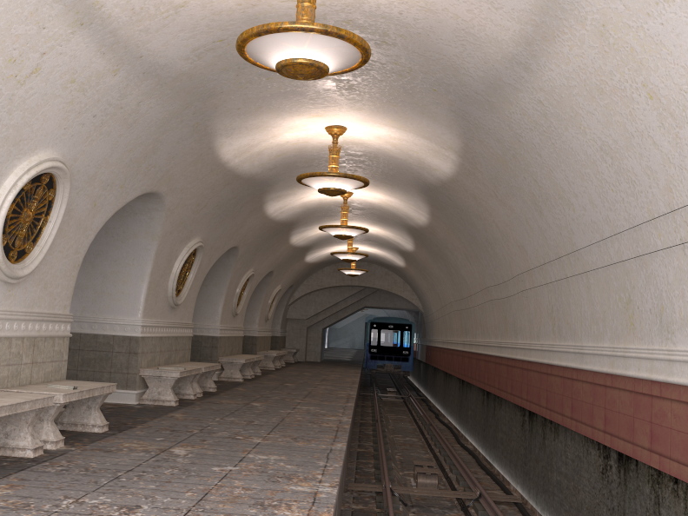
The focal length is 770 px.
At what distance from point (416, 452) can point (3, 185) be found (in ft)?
38.0

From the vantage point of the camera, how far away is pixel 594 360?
25.6ft

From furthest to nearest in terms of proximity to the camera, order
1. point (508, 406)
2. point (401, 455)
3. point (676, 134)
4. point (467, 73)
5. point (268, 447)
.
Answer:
point (401, 455) → point (508, 406) → point (268, 447) → point (467, 73) → point (676, 134)

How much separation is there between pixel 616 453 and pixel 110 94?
18.9 feet

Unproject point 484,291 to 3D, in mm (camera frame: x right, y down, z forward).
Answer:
(2604, 623, 14473)

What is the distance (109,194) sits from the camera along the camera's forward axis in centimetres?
848

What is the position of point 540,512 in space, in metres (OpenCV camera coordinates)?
(2.58, 3.35, 10.24)

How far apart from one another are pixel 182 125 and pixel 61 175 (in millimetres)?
1966

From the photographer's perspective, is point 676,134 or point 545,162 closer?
point 676,134

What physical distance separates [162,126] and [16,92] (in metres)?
2.61

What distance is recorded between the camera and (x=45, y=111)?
6.29 meters

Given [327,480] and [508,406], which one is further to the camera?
[508,406]

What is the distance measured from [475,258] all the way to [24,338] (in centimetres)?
863

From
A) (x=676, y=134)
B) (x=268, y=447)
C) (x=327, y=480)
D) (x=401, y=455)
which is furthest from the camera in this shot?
(x=401, y=455)

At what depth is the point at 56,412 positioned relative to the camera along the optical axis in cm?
688

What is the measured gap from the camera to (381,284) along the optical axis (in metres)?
29.6

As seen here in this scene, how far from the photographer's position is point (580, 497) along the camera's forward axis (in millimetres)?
8453

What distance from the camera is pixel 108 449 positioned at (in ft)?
22.9

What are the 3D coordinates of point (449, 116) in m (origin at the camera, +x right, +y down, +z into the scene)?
(1.18, -1.59, 8.73)

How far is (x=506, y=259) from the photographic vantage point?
11.5 m

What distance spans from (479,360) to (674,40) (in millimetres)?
11852

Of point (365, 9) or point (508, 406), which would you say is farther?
point (508, 406)

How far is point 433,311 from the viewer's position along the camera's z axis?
25473 millimetres
